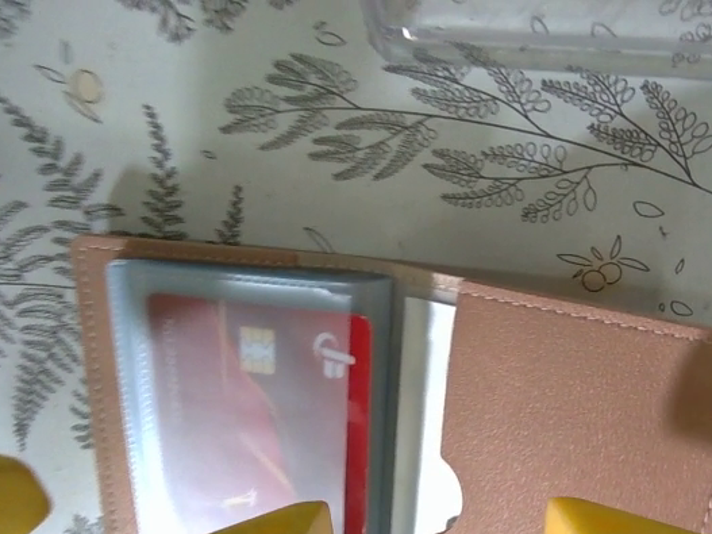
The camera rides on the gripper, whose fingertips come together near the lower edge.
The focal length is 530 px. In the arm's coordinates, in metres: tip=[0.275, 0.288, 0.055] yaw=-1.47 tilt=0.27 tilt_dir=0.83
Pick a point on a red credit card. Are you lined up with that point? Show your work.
Red credit card: pixel (264, 385)
Going straight down, the gripper lands at: (458, 454)
Offset right in the image: about -0.045 m
Offset up in the image: about 0.015 m
Image right, in the arm's axes = (cos(yaw), sin(yaw)) = (cos(-1.47), sin(-1.47)) = (0.101, -0.995)
Image up, in the arm's axes = (-sin(yaw), cos(yaw)) = (0.995, 0.101)
Move = offset right * image right + offset up * image up = -0.045 * (0.101, -0.995) + 0.015 * (0.995, 0.101) = (0.010, 0.046) m
New position = tip + move = (0.275, 0.288) + (0.010, 0.046) = (0.285, 0.334) m
Distance to move = sqrt(0.010^2 + 0.046^2) = 0.047 m
Lined up (within 0.02 m)? 0.047 >= 0.02, so no
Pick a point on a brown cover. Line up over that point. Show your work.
Brown cover: pixel (612, 408)
Going straight down, the gripper lands at: (458, 454)
Offset right in the image: about 0.032 m
Offset up in the image: about 0.015 m
Image right, in the arm's axes = (cos(yaw), sin(yaw)) = (cos(-1.47), sin(-1.47)) = (0.101, -0.995)
Image up, in the arm's axes = (-sin(yaw), cos(yaw)) = (0.995, 0.101)
Move = offset right * image right + offset up * image up = 0.032 * (0.101, -0.995) + 0.015 * (0.995, 0.101) = (0.018, -0.030) m
New position = tip + move = (0.275, 0.288) + (0.018, -0.030) = (0.293, 0.258) m
Distance to move = sqrt(0.018^2 + (-0.030)^2) = 0.035 m
Lined up before moving (within 0.02 m)? 0.035 >= 0.02, so no
